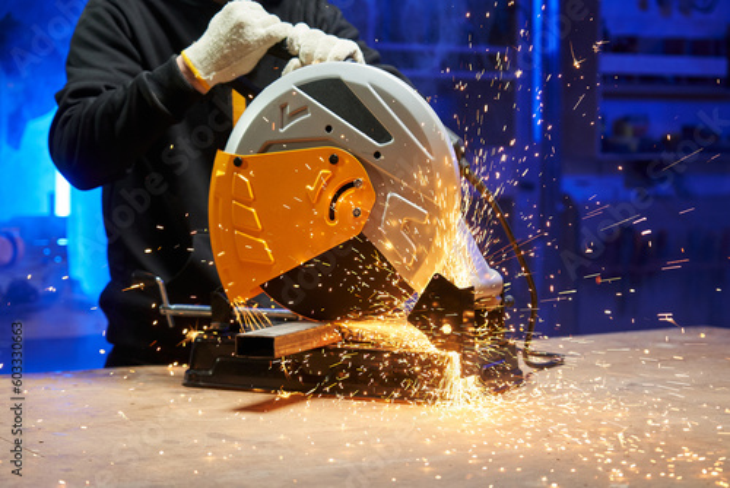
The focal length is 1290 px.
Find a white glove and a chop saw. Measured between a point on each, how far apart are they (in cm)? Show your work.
White glove: pixel (319, 48), depth ≈ 192.7 cm
Chop saw: pixel (348, 247), depth ≈ 183.8 cm
Difference in the image plane ≈ 30.0 cm
Depth difference = 192.7 - 183.8 = 8.9 cm
Total distance = √(difference in the image plane² + depth difference²) = √(30.0² + 8.9²) = 31.3 cm
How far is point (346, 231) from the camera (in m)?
1.822
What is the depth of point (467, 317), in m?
1.818
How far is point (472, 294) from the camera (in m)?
1.820
